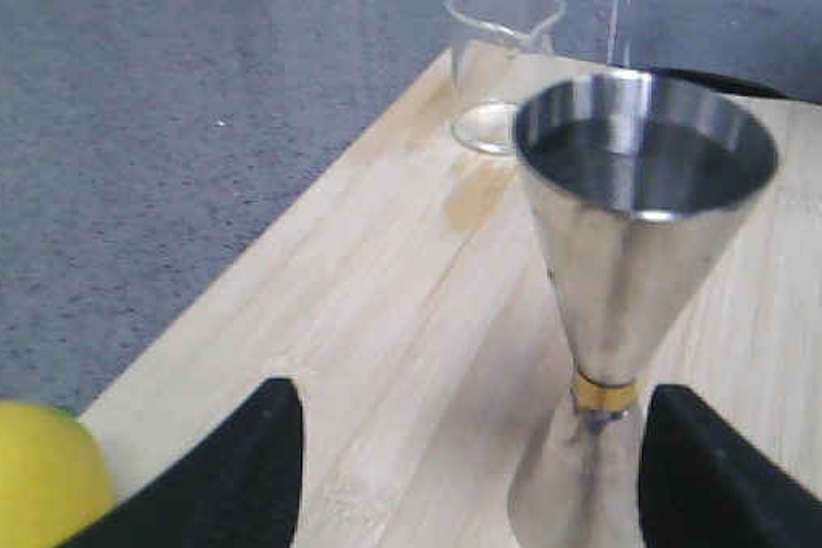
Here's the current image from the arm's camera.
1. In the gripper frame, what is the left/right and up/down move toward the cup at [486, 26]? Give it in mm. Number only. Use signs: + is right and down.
(7, -30)
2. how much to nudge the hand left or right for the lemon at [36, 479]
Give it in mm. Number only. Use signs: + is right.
-88
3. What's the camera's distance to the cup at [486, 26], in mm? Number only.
312
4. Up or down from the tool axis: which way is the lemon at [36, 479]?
down
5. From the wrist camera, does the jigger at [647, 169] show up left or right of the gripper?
right
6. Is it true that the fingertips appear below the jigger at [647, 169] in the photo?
yes
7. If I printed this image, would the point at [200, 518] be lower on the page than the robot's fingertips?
yes
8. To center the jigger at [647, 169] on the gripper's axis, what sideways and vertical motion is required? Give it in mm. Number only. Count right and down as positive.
(35, -24)
